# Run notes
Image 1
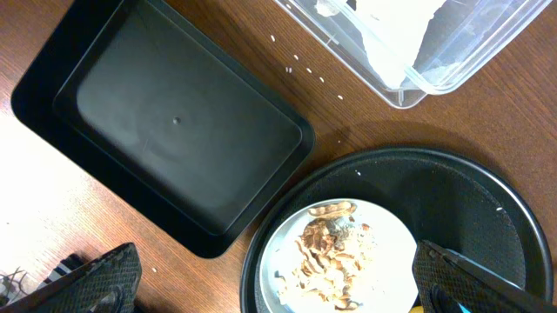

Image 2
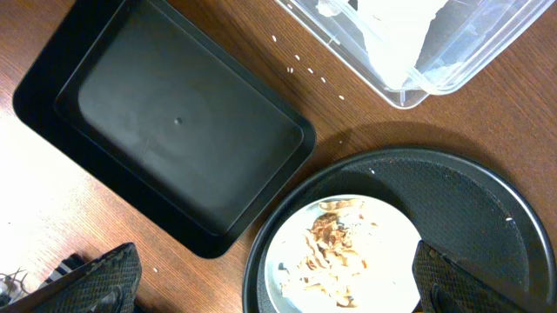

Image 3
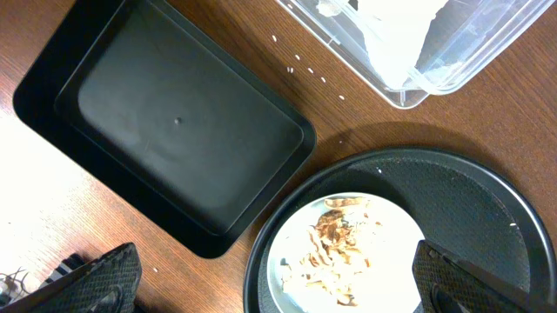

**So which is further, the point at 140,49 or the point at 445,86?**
point at 140,49

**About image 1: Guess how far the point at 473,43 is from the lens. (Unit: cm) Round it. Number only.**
31

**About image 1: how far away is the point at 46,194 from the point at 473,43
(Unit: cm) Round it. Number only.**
53

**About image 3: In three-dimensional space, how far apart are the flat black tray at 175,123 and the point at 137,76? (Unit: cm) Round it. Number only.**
7

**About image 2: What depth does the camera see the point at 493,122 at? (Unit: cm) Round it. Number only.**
32

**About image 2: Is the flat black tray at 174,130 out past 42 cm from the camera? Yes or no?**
no

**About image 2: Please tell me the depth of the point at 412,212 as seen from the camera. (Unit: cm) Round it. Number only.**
34

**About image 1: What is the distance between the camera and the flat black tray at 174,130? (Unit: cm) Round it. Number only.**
33

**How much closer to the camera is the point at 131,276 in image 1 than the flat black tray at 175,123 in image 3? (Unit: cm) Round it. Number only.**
24

